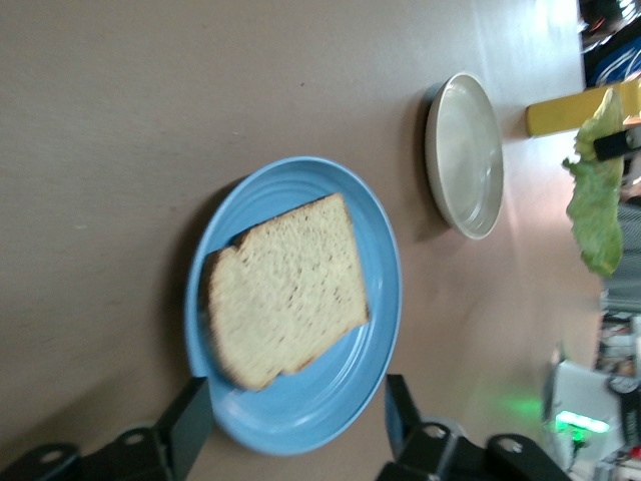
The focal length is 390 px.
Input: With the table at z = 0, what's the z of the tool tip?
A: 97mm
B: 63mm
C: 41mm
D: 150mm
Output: A: 97mm
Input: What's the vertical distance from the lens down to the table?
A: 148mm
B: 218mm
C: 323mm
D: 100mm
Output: B: 218mm
